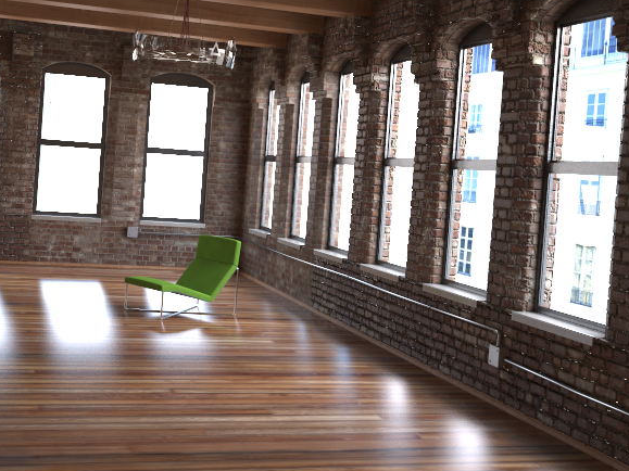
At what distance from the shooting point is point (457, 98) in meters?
7.99

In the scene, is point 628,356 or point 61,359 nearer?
point 628,356

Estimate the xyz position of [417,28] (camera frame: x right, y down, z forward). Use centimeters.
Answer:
(87, -174, 801)

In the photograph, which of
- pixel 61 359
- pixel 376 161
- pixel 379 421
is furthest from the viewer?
pixel 376 161

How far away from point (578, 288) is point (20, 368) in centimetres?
390

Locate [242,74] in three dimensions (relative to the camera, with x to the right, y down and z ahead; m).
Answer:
(-1.05, -2.35, 13.94)

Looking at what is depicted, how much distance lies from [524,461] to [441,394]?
1587mm

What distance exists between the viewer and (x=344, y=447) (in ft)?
18.1

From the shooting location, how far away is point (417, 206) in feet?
27.1

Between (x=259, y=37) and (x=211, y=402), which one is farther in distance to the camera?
(x=259, y=37)

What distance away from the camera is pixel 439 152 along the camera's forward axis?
805cm

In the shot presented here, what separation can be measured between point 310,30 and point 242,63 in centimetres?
334

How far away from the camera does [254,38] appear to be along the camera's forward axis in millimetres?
12042

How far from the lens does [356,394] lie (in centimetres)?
687

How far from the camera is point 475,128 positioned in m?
7.75

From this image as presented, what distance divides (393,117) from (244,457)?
192 inches

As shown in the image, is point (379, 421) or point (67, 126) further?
point (67, 126)

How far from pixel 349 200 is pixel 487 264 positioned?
314 centimetres

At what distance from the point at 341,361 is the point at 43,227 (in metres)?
6.71

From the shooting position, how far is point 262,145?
13615 mm

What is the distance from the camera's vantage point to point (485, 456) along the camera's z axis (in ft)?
18.2

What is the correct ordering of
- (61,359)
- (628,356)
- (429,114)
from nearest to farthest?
(628,356), (61,359), (429,114)

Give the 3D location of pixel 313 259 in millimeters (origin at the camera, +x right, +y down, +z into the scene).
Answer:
(-13, 272, 10864)
